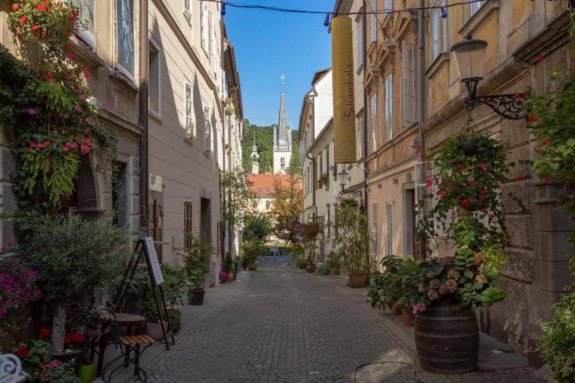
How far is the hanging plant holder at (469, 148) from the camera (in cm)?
652.3
